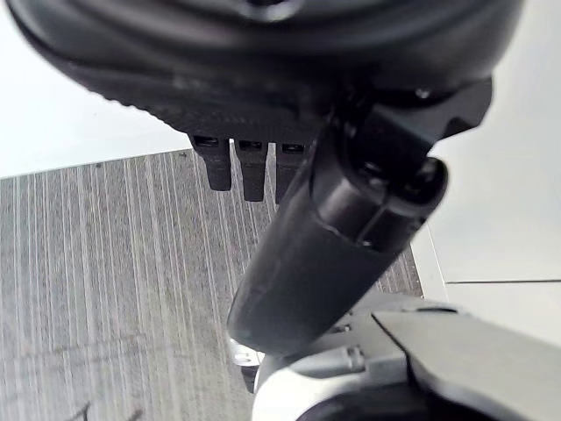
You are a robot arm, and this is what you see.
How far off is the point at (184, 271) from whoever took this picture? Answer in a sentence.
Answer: From the viewpoint of this photo, the point at (184, 271) is 647 millimetres away.
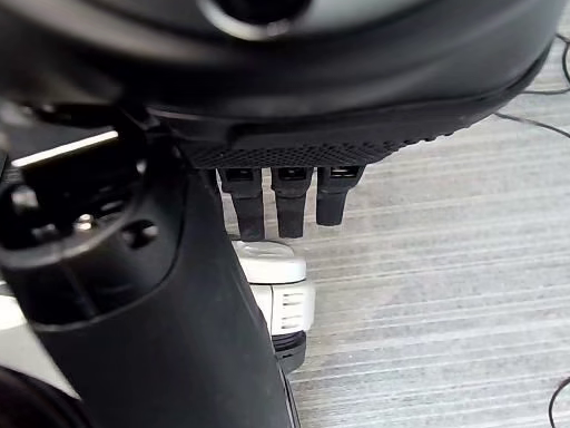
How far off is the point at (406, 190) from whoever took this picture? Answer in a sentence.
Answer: From the viewpoint of this photo, the point at (406, 190) is 596 millimetres away.
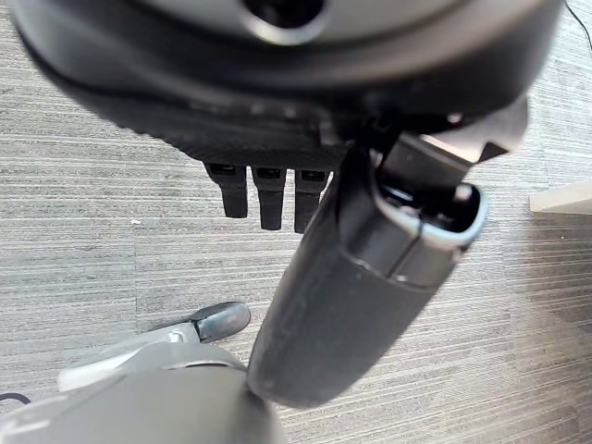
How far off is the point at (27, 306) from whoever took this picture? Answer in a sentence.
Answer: From the viewpoint of this photo, the point at (27, 306) is 523 millimetres away.
